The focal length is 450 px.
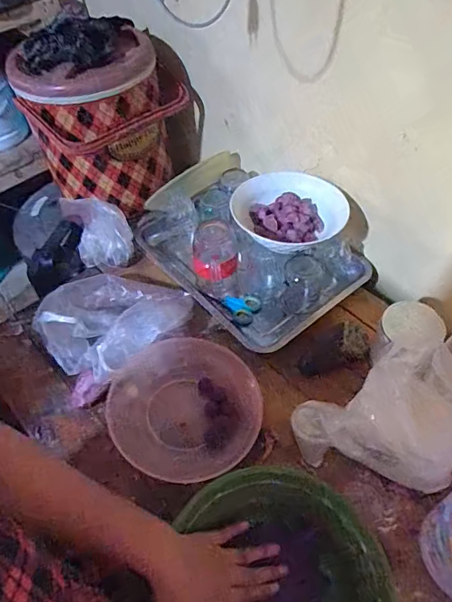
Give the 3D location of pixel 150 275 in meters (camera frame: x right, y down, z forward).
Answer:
(-0.148, -0.049, 0.879)

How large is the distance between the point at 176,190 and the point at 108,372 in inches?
18.87

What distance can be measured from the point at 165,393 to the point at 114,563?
0.971 ft

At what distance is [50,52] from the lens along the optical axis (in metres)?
0.885

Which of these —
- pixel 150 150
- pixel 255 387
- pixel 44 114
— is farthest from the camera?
pixel 150 150

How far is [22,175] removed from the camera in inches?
49.66

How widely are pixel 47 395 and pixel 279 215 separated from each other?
474mm

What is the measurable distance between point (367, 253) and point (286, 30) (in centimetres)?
40.7

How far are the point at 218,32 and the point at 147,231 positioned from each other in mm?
433

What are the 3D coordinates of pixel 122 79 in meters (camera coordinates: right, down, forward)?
(-0.191, -0.408, 0.824)

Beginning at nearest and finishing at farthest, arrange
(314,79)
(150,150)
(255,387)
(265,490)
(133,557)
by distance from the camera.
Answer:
(133,557)
(265,490)
(255,387)
(314,79)
(150,150)

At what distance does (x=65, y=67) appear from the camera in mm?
857

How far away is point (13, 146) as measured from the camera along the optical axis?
126.2 centimetres

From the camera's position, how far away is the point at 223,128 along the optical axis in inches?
39.28

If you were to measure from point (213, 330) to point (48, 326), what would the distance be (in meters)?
0.264

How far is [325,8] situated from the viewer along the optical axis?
0.671 metres

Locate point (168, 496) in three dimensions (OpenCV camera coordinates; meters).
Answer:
(-0.079, 0.270, 0.625)

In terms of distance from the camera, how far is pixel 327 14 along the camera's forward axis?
68.1 cm

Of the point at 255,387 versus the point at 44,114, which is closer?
the point at 255,387

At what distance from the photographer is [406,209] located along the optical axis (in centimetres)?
75.0

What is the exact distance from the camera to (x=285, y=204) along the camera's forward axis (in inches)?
30.50

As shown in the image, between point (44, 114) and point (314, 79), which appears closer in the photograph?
point (314, 79)

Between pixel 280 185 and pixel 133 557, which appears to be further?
pixel 280 185
